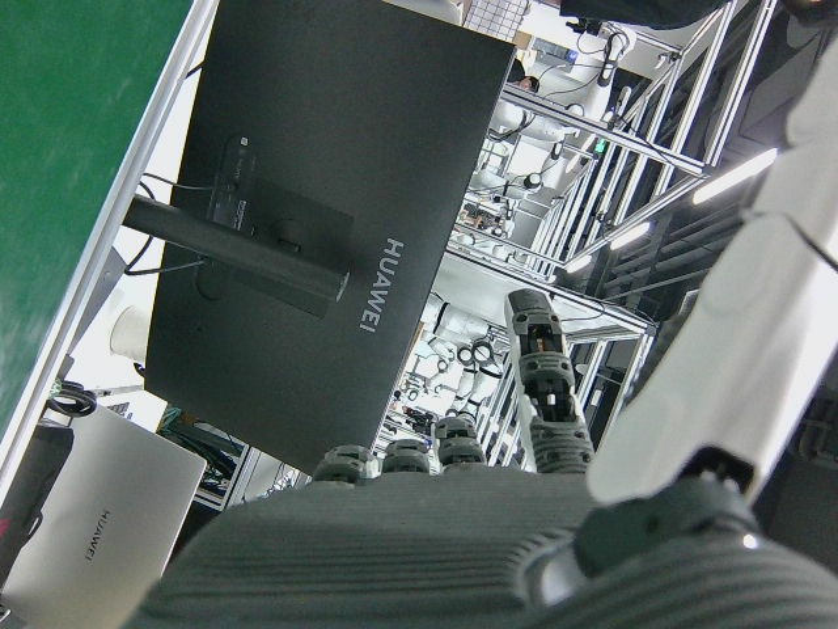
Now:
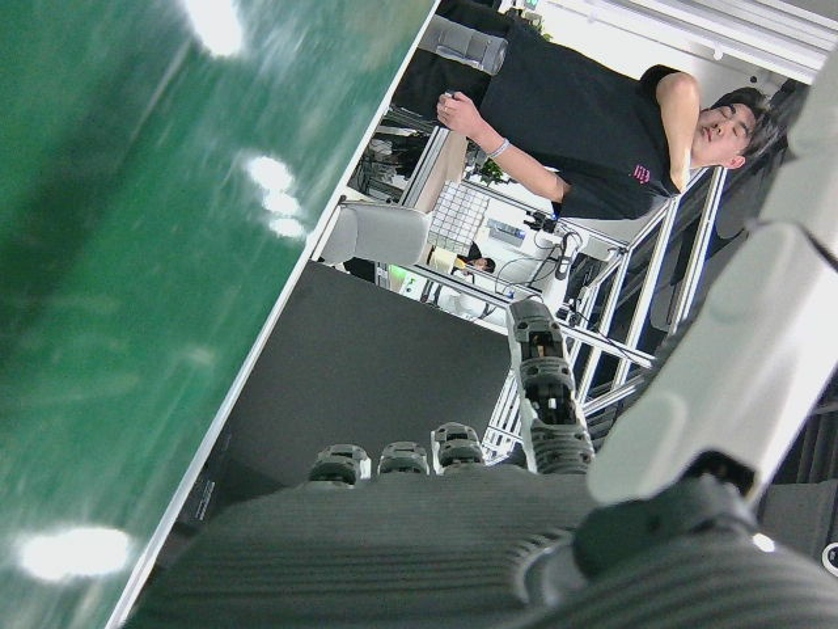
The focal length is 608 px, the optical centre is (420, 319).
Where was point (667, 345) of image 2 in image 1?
on the gripper
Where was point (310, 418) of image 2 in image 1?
[324, 134]
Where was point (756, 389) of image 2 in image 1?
moved
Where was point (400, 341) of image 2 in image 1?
[401, 52]
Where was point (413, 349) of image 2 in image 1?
[414, 59]
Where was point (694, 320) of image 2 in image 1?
on the gripper
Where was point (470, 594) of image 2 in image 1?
on the gripper
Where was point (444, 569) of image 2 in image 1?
on the gripper
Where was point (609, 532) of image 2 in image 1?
on the gripper
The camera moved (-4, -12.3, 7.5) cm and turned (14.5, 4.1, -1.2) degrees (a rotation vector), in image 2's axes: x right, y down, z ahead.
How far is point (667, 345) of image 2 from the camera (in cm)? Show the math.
Same point in image 1: it moves with the camera, so can't triangulate
Depth ~ 7.9 cm
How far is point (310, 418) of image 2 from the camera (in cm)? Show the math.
Same point in image 1: (324, 134)
Lens distortion: small
Without the rotation = (324, 134) rotated by (-14.5, -4.1, 1.2) degrees = (286, 290)
Disparity in y = 290 - 418 = -128 px
Pixels from centre = 290 - 319 = -29 px
Depth = (focal length * move down - pixels from centre * move ahead) / disparity = (608 * (-12.3) - (-29) * 7.5) / (-128) = (-7478.4 - (-217.5)) / (-128) = -7260.9 / (-128) = 56.7 cm
